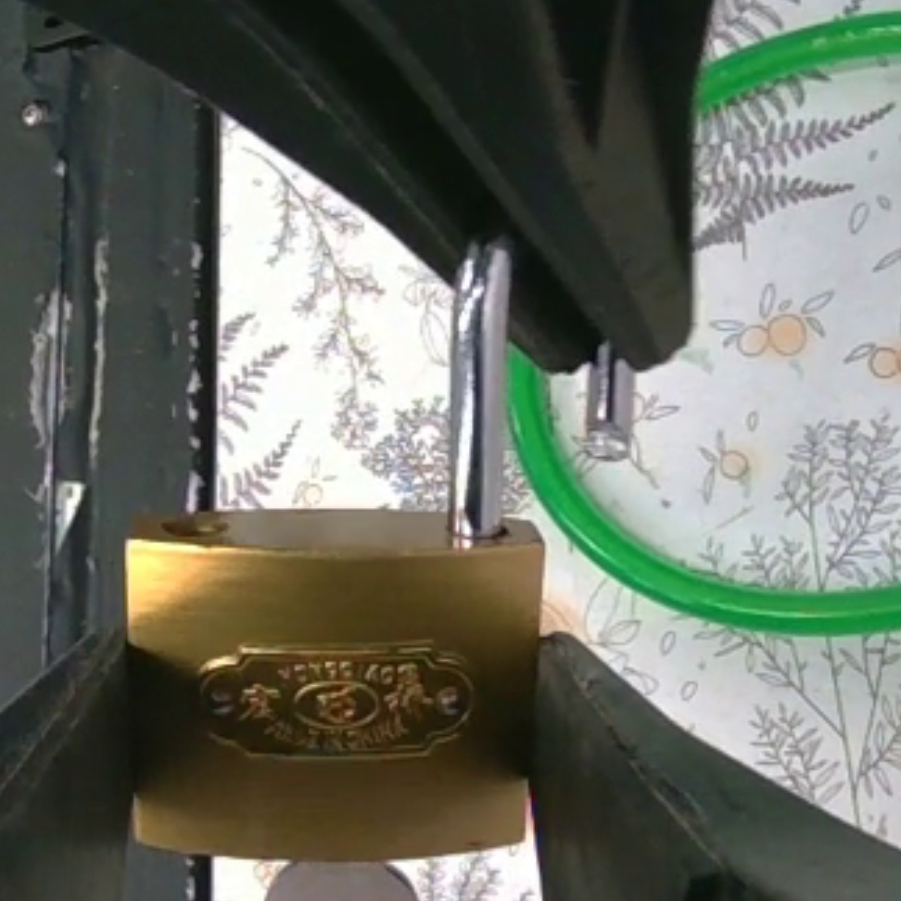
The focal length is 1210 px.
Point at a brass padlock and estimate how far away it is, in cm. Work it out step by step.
Location: (326, 624)
Opposite edges: (129, 560), (541, 548)
Size in pixels = sqrt((541 - 129)^2 + (560 - 548)^2) = 412 px
True size ≈ 4.7 cm
Distance = focal length * true size / size in pixels = 1210 * 4.7 / 412 = 13.8 cm
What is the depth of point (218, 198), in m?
0.46
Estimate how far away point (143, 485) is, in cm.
44.5
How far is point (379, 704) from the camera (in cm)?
13.8
